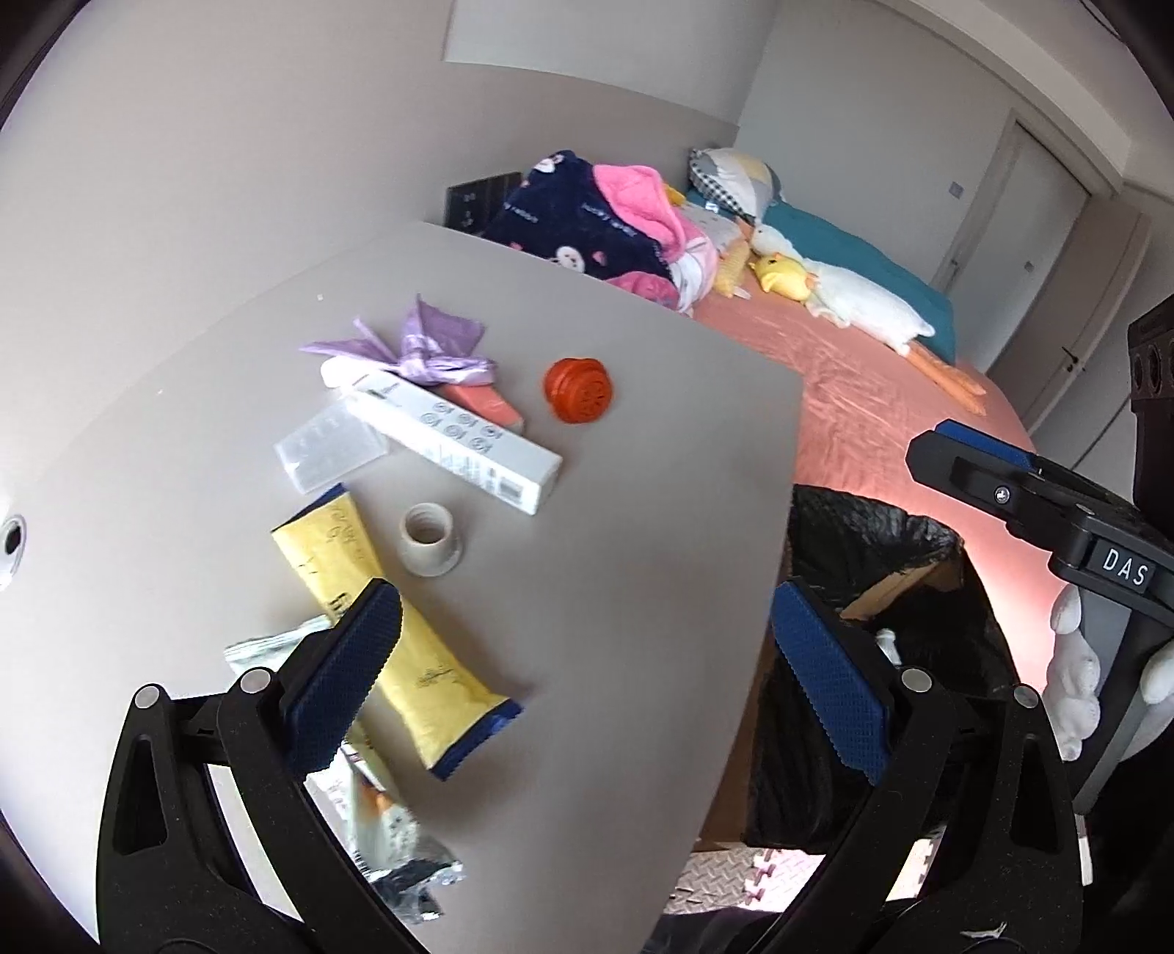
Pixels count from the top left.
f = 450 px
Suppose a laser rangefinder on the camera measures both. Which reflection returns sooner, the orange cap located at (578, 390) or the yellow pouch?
the yellow pouch
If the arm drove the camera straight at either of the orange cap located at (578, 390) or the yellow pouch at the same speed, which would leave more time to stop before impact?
the orange cap
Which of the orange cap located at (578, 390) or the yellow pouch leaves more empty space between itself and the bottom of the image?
the orange cap
